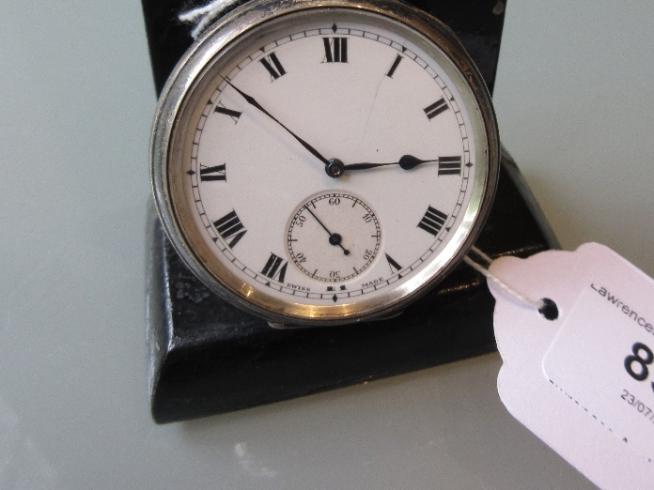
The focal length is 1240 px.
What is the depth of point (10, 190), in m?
0.230
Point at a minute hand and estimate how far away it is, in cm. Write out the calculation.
Location: (276, 120)
Endpoints: (224, 77), (327, 162)
Apparent size = sqrt((327 - 224)**2 + (162 - 77)**2) = 134 px
Real size ~ 1.9 cm
Distance from the camera = focal length * real size / apparent size = 1240 * 1.9 / 134 = 17.6 cm
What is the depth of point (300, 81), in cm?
17.9
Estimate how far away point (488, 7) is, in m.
0.204
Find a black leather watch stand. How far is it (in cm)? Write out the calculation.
Location: (319, 357)
Endpoints: (152, 368), (555, 247)
Apparent size = sqrt((555 - 152)**2 + (368 - 247)**2) = 421 px
Real size ~ 6.7 cm
Distance from the camera = focal length * real size / apparent size = 1240 * 6.7 / 421 = 19.7 cm
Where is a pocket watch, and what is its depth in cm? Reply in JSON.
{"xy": [324, 130], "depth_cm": 18.1}
